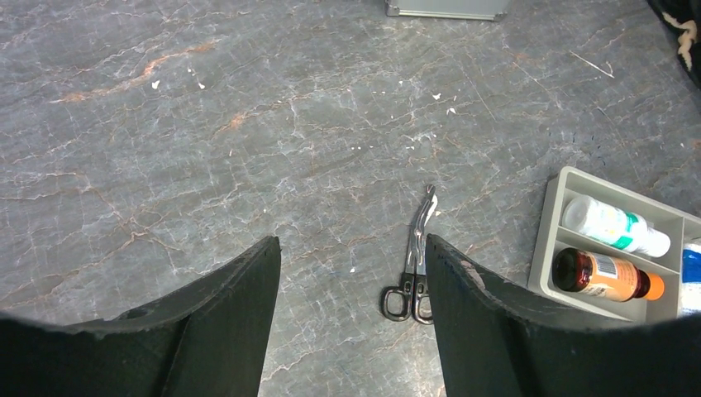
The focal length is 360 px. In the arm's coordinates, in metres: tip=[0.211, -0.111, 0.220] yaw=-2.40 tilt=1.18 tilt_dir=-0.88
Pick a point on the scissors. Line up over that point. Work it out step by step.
Scissors: pixel (412, 289)
Going straight down, the gripper lands at: (324, 281)
Error right in the image ~ 0.087 m
Error up in the image ~ -0.007 m
Image right, in the arm's axes = (cos(yaw), sin(yaw)) = (cos(-2.40), sin(-2.40)) = (-0.737, -0.675)
Image up, in the arm's axes = (-sin(yaw), cos(yaw)) = (0.675, -0.737)
Move = error right * image right + error up * image up = 0.087 * (-0.737, -0.675) + (-0.007) * (0.675, -0.737) = (-0.069, -0.054) m
New position = tip + move = (0.211, -0.111) + (-0.069, -0.054) = (0.142, -0.165) m
Distance to move = sqrt((-0.069)**2 + (-0.054)**2) = 0.088 m
Lined up already (within 0.02 m)? 0.088 >= 0.02, so no
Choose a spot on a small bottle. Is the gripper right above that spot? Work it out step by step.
Small bottle: pixel (594, 275)
Going straight down, the gripper lands at: (324, 281)
Error right in the image ~ 0.257 m
Error up in the image ~ 0.004 m
Image right, in the arm's axes = (cos(yaw), sin(yaw)) = (cos(-2.40), sin(-2.40)) = (-0.737, -0.675)
Image up, in the arm's axes = (-sin(yaw), cos(yaw)) = (0.675, -0.737)
Move = error right * image right + error up * image up = 0.257 * (-0.737, -0.675) + 0.004 * (0.675, -0.737) = (-0.187, -0.176) m
New position = tip + move = (0.211, -0.111) + (-0.187, -0.176) = (0.024, -0.287) m
Distance to move = sqrt((-0.187)**2 + (-0.176)**2) = 0.257 m
Lined up (within 0.02 m)? 0.257 >= 0.02, so no
